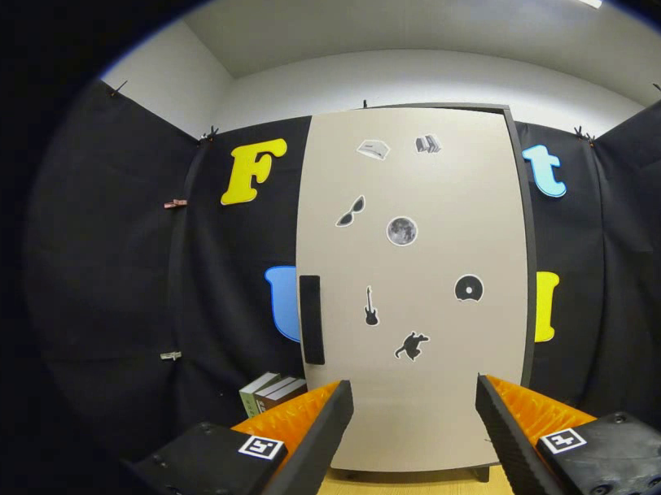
| depth at the tall pale cabinet near (410, 293) (centimeters) | 40.3 |
| depth of the spot at (371, 360) (centimeters) | 40.1 |
| greater camera distance (the spot at (459, 225), the spot at (197, 297)) | spot at (197, 297) |
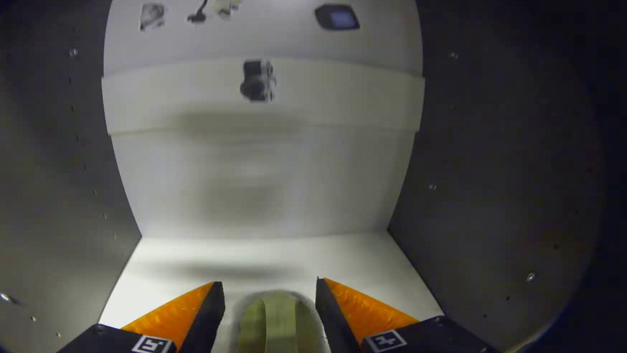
| depth at the spot at (195, 299) (centimeters) | 10.0 |
| depth of the small dark blurred fitting near (257, 79) (centimeters) | 19.5 |
| greater camera distance (the spot at (372, 227), the cabinet floor near (265, 257)) | spot at (372, 227) |
